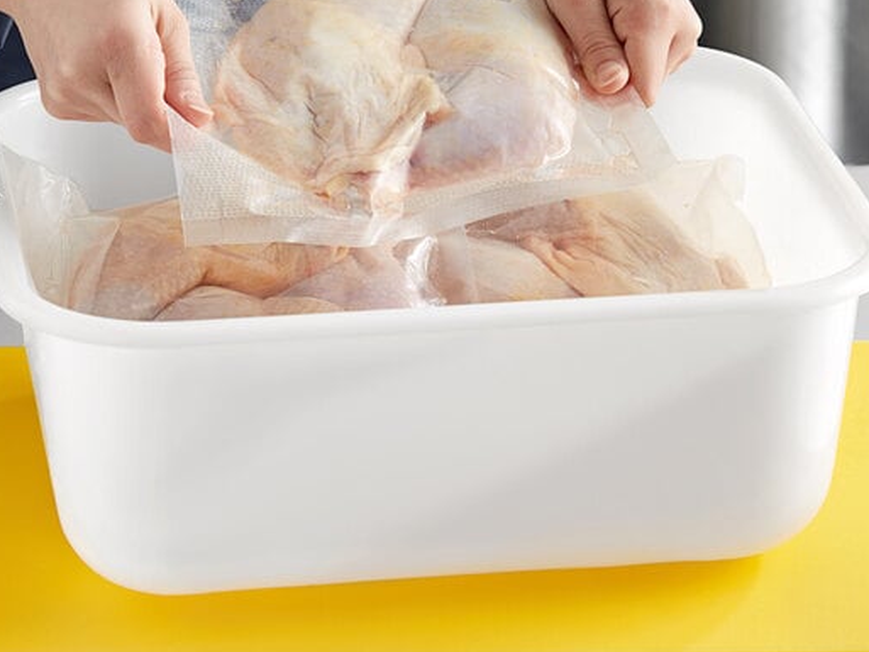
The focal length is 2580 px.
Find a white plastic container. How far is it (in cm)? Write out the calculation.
Location: (451, 390)
Edges: (44, 424), (844, 356)
Apparent span = √((844 - 44)² + (424 - 356)²) = 803 px
Physical span ≈ 31.4 cm
Depth = focal length · physical span / apparent span = 2580 · 31.4 / 803 = 100.9 cm
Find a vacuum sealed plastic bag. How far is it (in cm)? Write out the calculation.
Location: (400, 271)
Edges: (27, 265), (752, 244)
Apparent span = √((752 - 27)² + (265 - 244)²) = 725 px
Physical span ≈ 30.4 cm
Depth = focal length · physical span / apparent span = 2580 · 30.4 / 725 = 108.2 cm
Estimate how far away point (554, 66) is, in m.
1.126
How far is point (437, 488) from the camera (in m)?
1.017
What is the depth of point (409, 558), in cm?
104.2
